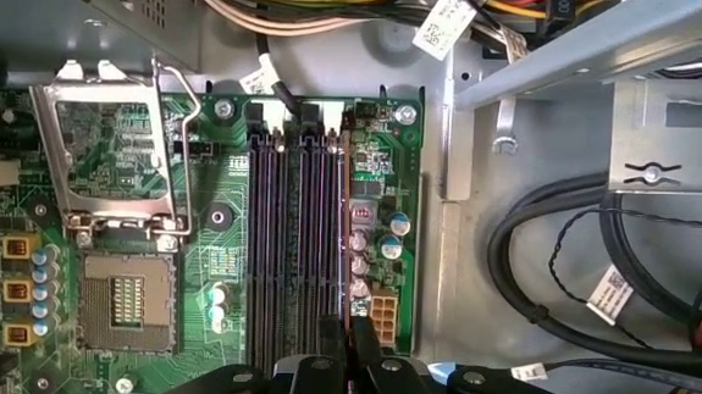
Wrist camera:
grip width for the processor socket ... 4.0 centimetres
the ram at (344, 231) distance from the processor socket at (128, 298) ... 9.4 centimetres
